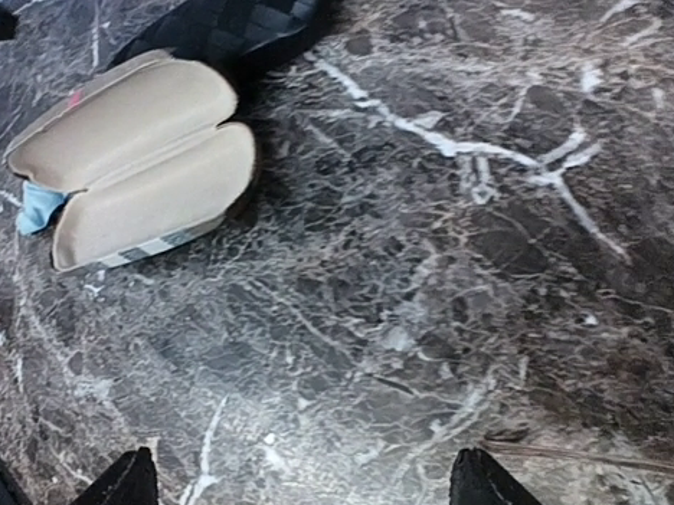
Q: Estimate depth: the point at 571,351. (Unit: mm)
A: About 170 mm.
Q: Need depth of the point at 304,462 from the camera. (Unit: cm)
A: The camera is 20.6 cm from the point at 304,462.
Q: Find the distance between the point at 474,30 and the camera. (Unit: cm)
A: About 20.9 cm from the camera.
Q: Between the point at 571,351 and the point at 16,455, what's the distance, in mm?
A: It comes to 373 mm.
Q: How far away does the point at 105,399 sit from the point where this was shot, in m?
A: 0.265 m or so.
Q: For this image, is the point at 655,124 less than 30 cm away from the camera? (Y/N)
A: Y
